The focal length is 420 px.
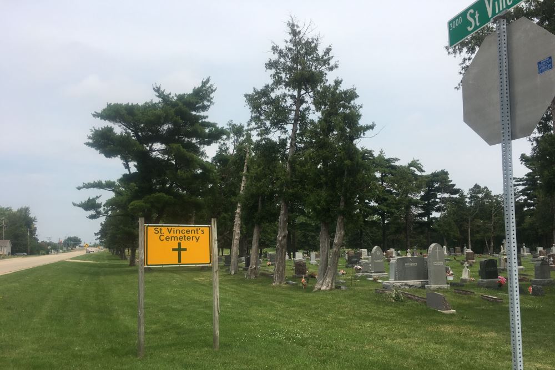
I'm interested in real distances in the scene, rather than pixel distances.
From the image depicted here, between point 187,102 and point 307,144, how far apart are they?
1669cm

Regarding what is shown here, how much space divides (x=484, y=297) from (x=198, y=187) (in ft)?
80.7

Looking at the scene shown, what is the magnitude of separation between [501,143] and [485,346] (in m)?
6.07

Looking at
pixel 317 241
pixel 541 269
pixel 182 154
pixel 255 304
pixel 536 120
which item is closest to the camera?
pixel 536 120

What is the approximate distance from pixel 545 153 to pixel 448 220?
49794 mm

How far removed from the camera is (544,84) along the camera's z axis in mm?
3072

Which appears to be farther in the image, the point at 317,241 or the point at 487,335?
the point at 317,241

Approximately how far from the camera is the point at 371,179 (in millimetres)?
18203

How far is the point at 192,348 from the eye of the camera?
25.2 ft

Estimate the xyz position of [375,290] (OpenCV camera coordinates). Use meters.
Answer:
(4.08, 4.41, 17.41)

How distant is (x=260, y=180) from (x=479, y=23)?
20.8m

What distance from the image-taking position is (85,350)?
762cm

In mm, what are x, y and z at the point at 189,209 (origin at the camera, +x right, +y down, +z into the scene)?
(-7240, 2056, 34438)

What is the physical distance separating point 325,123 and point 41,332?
13823 mm

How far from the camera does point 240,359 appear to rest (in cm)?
694

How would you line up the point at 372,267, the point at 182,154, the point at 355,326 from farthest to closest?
the point at 182,154, the point at 372,267, the point at 355,326

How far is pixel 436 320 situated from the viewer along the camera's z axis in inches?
422

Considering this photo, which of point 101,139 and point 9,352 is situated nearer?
point 9,352

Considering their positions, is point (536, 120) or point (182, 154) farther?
point (182, 154)

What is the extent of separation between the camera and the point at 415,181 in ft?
188

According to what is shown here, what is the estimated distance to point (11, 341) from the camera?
829cm

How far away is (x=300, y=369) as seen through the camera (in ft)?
20.8

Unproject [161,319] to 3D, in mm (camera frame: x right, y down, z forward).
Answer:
(-3070, 3546, 11047)
